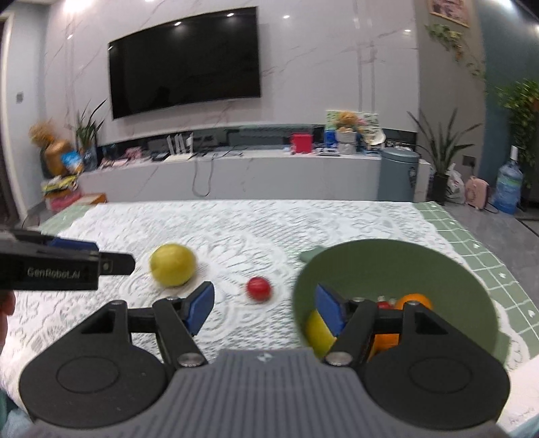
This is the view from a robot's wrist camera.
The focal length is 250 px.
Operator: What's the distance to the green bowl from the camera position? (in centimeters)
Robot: 27.1 centimeters.
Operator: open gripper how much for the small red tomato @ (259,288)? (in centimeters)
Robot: Just about 2.9 centimeters.
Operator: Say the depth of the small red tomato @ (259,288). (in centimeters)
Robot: Looks like 29.7 centimeters.
